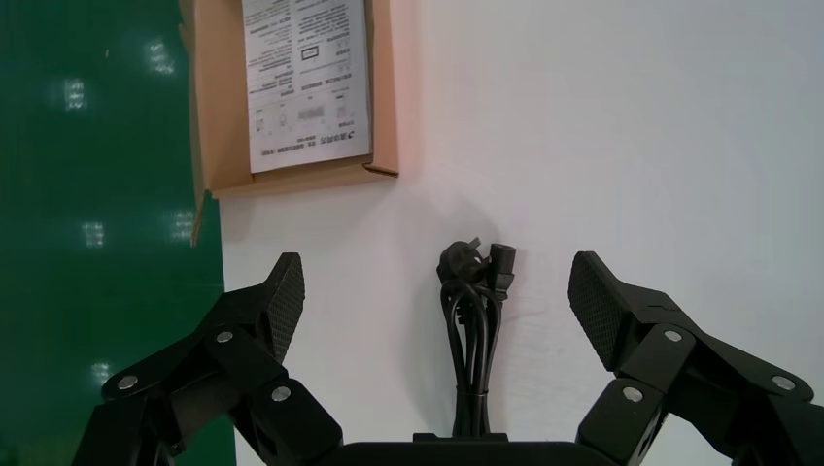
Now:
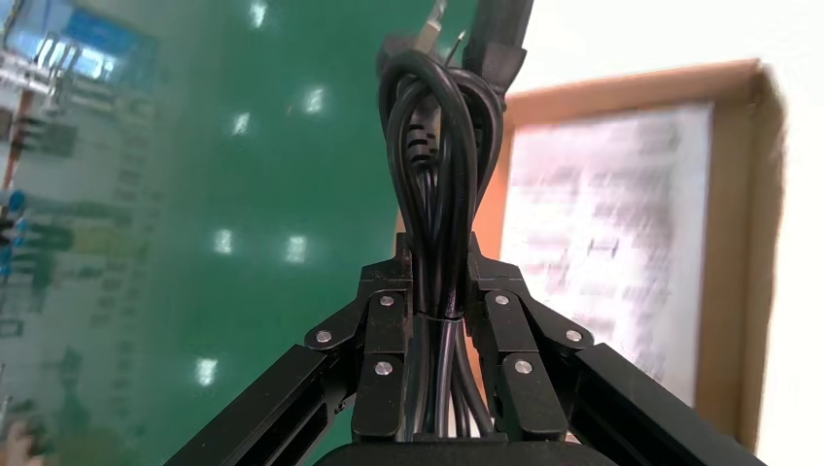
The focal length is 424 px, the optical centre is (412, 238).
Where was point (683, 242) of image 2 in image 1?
[357, 36]
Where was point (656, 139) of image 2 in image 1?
out of view
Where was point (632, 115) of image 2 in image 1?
out of view
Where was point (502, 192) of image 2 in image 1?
[237, 30]
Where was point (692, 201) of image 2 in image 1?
[359, 5]
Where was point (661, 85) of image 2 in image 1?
out of view
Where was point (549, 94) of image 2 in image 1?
out of view
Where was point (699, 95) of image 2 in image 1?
out of view
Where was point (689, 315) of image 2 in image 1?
[366, 88]
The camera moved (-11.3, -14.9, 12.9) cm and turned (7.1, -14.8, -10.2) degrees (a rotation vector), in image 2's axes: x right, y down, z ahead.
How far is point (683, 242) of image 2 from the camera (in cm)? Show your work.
Same point in image 1: (357, 36)
Lens distortion: small
Corrected for the turn = (357, 36) rotated by (-7.1, 14.8, 10.2) degrees = (498, 99)
Shift in x = 498 - 683 = -185 px
Pixels from centre = 498 - 412 = 86 px
Depth = (focal length * move right - pixels from centre * move ahead) / shift = (424 * (-11.3) - 86 * 12.9) / (-185) = (-4791.2 - 1109.4) / (-185) = -5900.6 / (-185) = 31.9 cm
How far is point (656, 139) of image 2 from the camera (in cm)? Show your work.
Same point in image 1: out of view, so can't triangulate
Depth ~ 33.9 cm
